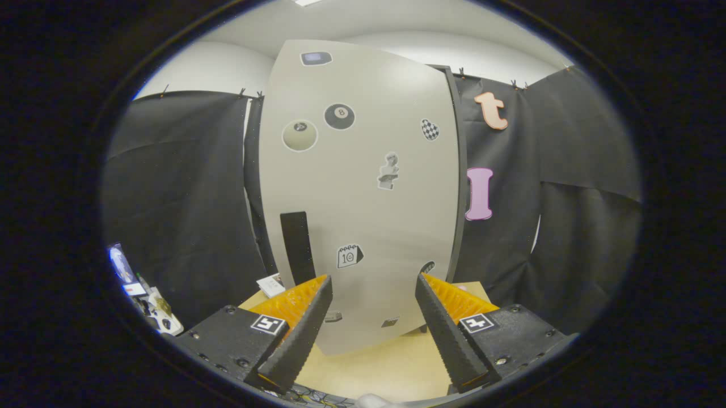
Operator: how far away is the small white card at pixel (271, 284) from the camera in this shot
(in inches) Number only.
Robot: 30.3
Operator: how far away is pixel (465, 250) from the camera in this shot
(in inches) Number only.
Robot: 41.0
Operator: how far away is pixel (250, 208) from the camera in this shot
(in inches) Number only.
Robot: 51.0
